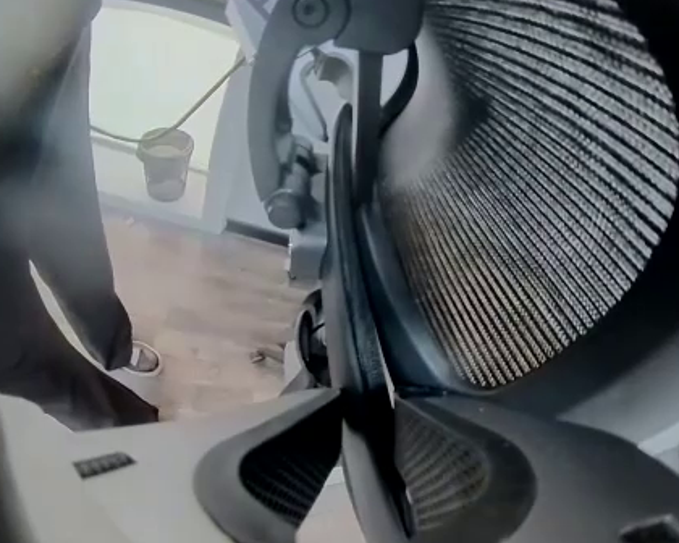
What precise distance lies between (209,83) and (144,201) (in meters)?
0.625

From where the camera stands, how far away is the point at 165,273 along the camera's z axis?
0.989 m

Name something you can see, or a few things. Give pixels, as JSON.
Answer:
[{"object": "backrest", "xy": [527, 183]}]

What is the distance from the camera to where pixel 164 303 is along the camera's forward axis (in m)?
0.922

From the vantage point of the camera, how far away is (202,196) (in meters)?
1.144

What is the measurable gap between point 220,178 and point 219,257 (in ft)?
1.280

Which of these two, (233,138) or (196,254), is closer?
(233,138)

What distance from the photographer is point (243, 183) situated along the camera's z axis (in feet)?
3.445

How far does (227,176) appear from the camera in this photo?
96.1 centimetres

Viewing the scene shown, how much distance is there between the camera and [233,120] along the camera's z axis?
0.786 m

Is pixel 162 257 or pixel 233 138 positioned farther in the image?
pixel 162 257

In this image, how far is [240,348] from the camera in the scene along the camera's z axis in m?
0.974

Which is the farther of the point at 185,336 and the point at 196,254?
the point at 196,254

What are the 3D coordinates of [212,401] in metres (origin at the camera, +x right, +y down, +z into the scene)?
(-0.478, 0.478, 0.804)

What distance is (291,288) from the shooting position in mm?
1259

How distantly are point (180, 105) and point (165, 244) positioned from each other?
26.47 inches

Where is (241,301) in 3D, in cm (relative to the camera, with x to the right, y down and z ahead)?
(-45.1, 13.7, 109.5)

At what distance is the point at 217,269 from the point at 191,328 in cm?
31.9
